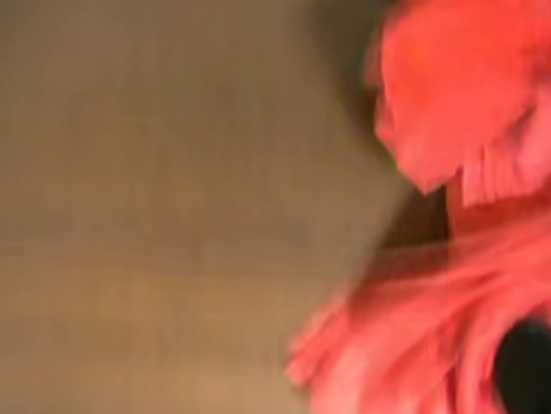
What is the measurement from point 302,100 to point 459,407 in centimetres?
25.4

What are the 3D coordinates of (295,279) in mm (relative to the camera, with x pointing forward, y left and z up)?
(454, -14, -55)

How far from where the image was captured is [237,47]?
49.0cm

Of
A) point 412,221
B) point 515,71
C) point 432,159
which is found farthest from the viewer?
point 412,221

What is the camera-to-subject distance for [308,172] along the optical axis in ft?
1.54

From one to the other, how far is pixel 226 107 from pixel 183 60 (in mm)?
56

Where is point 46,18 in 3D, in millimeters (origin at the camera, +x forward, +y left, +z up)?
(488, 199, 163)

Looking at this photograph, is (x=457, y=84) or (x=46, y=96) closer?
(x=457, y=84)

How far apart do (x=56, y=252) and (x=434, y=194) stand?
0.983ft

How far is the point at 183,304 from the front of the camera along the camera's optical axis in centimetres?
44.5

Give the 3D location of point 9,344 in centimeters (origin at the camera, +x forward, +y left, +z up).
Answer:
(43.2, 20.3, -10.5)

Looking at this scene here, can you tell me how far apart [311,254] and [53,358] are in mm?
212

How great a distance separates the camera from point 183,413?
0.43 metres

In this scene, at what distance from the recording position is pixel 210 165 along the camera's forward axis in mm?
468

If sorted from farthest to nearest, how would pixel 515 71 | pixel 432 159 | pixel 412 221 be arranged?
pixel 412 221 → pixel 432 159 → pixel 515 71

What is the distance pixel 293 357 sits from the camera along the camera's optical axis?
44.2 centimetres

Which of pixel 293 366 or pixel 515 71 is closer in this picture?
pixel 515 71

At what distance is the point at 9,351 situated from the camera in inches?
16.97

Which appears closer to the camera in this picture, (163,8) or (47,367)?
(47,367)

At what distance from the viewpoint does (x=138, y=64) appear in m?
0.48

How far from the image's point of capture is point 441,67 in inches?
15.57

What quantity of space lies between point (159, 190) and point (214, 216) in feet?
0.16
